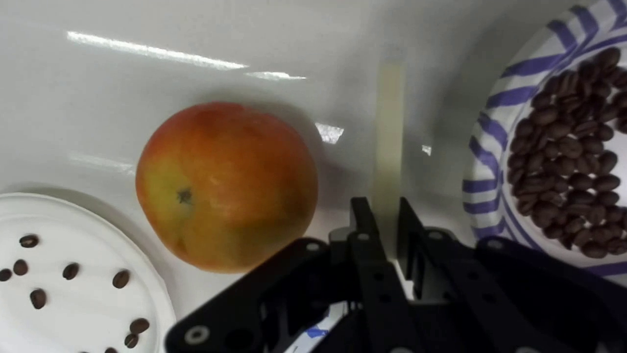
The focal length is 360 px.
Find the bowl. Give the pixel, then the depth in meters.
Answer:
[482, 162], 0.140 meters

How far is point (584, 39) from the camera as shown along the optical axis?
0.418 feet

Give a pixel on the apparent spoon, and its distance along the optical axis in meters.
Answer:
[390,128], 0.154 meters

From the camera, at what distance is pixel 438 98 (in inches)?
6.85

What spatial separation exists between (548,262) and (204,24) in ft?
0.576

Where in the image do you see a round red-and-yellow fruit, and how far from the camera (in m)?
[228, 188], 0.133 m

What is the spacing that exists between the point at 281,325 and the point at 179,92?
137mm

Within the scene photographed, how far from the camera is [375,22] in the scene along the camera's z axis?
0.551 ft

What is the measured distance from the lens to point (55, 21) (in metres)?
0.186

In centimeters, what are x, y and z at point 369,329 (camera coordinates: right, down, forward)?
(1.1, 3.2, 7.6)

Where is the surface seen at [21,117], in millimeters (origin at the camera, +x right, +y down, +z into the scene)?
(-166, -35, 203)

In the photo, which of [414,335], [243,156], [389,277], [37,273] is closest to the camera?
[414,335]

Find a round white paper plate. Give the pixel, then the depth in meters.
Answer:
(81,311), 0.235 meters

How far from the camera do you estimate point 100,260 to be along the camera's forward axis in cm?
22.1

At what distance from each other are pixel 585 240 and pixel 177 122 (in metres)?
0.201

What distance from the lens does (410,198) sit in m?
0.189

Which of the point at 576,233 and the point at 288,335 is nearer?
the point at 288,335

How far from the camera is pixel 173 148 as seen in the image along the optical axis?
140 millimetres

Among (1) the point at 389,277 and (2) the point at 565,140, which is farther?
(2) the point at 565,140

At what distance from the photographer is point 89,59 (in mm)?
189
